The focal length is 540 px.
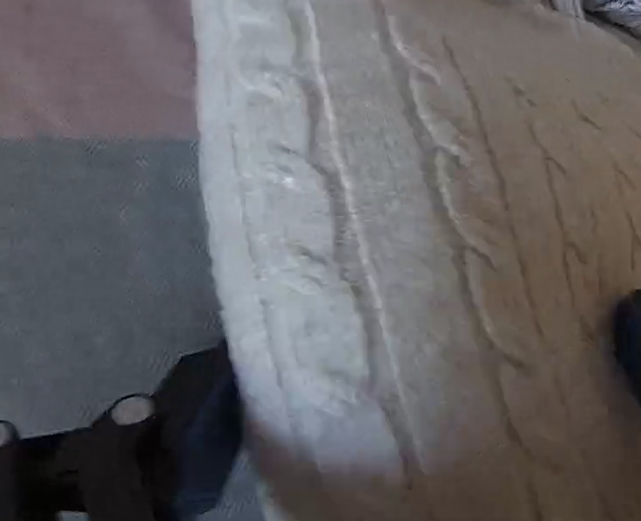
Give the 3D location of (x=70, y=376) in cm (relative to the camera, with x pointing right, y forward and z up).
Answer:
(-5.4, 10.3, -2.6)

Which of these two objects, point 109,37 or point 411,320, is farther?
point 109,37

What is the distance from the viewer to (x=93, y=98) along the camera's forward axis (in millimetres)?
120

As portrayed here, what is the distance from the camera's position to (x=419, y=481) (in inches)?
3.58

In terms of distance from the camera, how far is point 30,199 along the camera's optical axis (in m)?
0.108

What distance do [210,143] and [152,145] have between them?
0.058ft

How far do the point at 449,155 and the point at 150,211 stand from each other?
70mm

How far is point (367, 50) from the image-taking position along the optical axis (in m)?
0.118

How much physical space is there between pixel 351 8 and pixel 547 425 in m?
0.106

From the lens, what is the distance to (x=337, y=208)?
0.104 m

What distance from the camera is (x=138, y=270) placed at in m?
0.115

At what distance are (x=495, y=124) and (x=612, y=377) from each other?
69 millimetres

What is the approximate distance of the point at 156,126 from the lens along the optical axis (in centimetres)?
12.5

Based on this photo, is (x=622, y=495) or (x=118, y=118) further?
(x=118, y=118)

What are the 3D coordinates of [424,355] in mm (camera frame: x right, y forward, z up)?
(19, 97, -18)

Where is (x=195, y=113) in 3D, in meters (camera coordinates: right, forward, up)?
(-0.033, 0.131, 0.036)

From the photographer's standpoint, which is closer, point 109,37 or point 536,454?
point 536,454

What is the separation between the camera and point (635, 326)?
103 mm

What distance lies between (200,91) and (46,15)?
0.161 ft

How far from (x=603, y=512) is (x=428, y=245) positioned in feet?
0.233

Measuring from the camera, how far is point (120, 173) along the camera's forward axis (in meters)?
0.119
